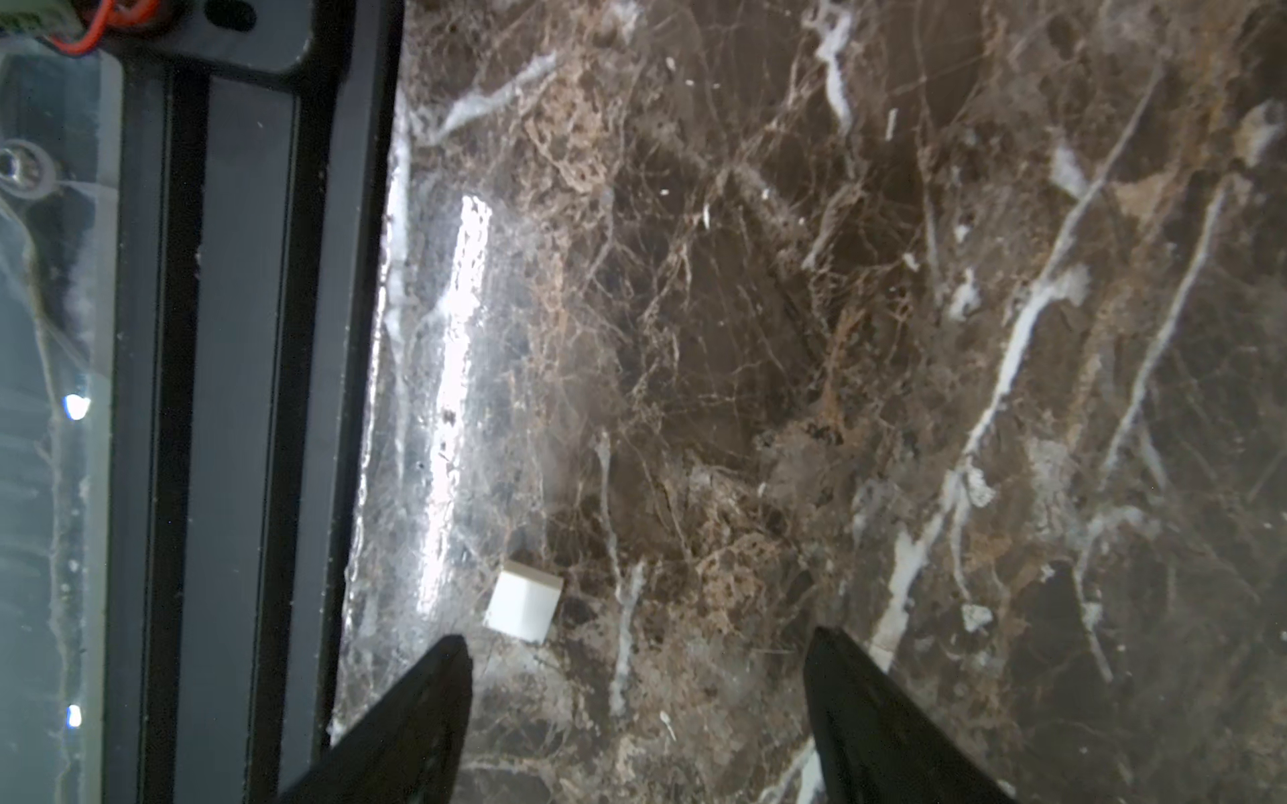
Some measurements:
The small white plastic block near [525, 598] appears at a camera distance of 12.5 cm.
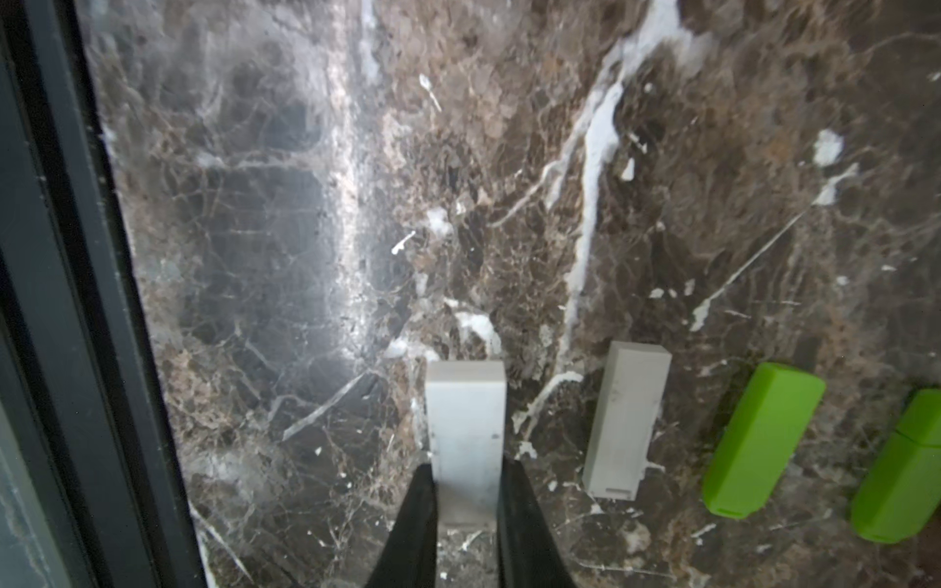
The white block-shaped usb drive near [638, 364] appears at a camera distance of 10.9 cm.
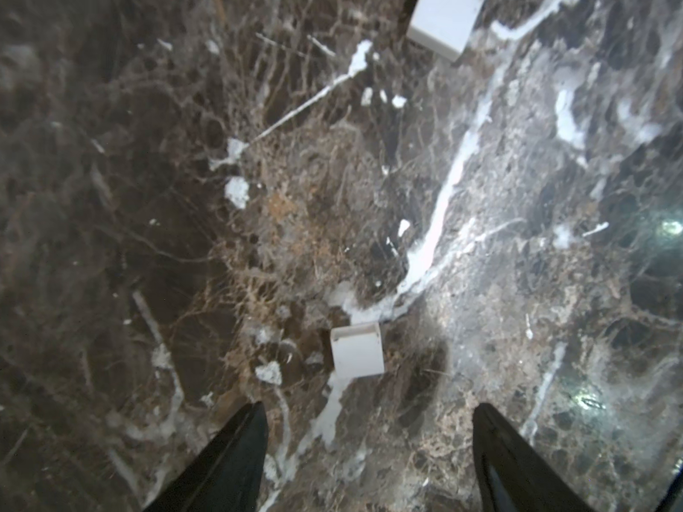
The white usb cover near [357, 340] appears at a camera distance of 10.6 cm.
